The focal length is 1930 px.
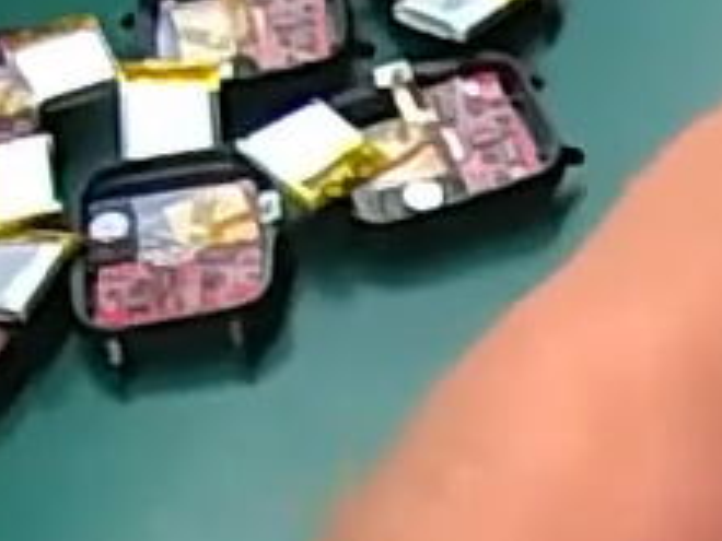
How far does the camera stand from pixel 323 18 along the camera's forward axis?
0.394 m

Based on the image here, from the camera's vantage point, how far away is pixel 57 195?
361 millimetres

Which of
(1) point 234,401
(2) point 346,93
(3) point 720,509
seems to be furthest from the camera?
(2) point 346,93

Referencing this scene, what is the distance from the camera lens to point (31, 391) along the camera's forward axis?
0.348 meters

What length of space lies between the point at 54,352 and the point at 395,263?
0.063m

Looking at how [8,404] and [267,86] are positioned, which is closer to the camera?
[8,404]

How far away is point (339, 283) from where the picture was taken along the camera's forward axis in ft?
1.161

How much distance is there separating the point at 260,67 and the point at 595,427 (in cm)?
27.3

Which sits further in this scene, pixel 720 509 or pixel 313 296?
pixel 313 296

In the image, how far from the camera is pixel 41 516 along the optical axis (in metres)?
0.332

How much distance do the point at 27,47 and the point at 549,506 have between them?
28.2cm

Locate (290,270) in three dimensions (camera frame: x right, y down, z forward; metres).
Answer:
(-0.013, 0.000, 0.351)

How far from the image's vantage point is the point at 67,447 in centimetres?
34.1

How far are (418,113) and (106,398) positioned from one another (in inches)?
3.21

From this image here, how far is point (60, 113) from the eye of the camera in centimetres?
38.0

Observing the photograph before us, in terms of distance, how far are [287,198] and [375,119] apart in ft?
0.103

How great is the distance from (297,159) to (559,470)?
0.786 feet

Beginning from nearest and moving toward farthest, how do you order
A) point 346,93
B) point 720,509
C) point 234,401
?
point 720,509 < point 234,401 < point 346,93

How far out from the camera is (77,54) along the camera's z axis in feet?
1.261

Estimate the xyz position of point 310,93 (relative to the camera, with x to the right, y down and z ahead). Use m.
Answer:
(-0.010, -0.035, 0.383)

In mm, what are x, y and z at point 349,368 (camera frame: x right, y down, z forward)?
(-2, 18, 345)

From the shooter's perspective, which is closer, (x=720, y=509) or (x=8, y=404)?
(x=720, y=509)

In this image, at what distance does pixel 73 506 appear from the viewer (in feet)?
1.090
